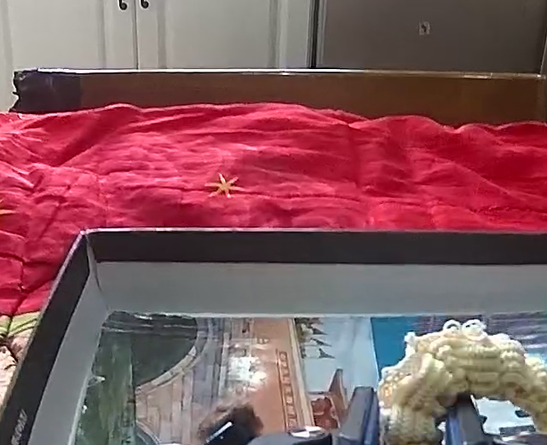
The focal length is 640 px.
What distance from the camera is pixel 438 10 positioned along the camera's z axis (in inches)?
46.00

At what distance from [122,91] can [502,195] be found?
34.1cm

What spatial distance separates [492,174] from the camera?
1.219 ft

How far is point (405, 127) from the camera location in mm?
410

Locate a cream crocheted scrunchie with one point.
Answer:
(486, 392)

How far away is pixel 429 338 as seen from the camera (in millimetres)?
153

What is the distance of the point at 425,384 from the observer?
0.14 m

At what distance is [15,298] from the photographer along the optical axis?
278 mm

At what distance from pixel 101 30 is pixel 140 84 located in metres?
1.17

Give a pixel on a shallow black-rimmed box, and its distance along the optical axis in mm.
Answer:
(435,247), 249 mm

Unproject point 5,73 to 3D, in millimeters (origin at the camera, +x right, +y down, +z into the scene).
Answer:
(-773, -415, 1652)

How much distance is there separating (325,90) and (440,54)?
2.531 feet

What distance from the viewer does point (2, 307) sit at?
272mm

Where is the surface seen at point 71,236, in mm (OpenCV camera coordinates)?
(-103, 6, 311)

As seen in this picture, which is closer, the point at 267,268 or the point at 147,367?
the point at 147,367

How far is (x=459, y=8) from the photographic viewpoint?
3.809ft

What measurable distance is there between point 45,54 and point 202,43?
1.458ft

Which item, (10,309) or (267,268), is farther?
(10,309)

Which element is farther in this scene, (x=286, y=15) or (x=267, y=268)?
(x=286, y=15)
